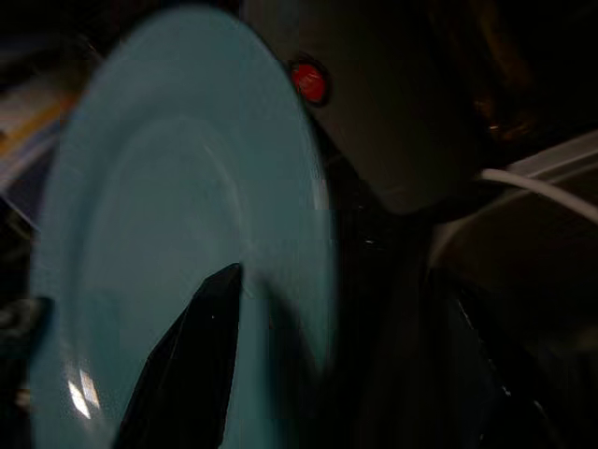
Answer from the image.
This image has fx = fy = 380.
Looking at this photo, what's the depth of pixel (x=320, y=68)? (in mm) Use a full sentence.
The camera sees pixel (x=320, y=68) at a depth of 323 mm.
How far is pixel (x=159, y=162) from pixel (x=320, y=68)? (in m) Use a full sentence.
Measured point to point, pixel (x=159, y=162) and pixel (x=320, y=68) are 0.208 m apart.
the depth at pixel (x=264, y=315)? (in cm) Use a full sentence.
Pixel (x=264, y=315) sits 10.3 cm from the camera.
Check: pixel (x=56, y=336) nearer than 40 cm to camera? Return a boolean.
True
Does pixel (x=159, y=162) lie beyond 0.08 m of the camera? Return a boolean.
True
